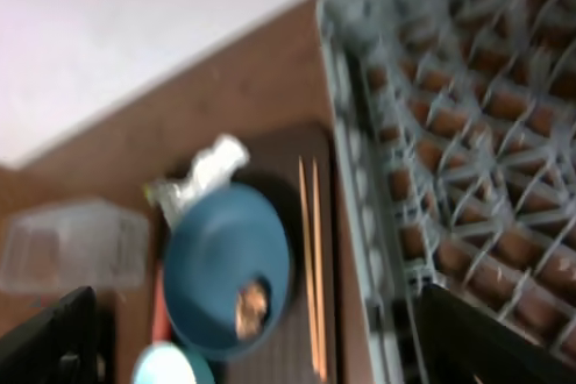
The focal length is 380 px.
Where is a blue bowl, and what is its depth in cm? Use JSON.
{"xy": [226, 249], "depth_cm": 51.9}
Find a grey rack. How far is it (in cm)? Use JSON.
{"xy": [480, 61], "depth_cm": 38.0}
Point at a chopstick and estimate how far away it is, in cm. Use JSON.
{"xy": [304, 193], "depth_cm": 47.0}
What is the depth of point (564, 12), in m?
0.341
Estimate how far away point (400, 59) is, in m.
0.429
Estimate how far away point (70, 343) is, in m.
0.075
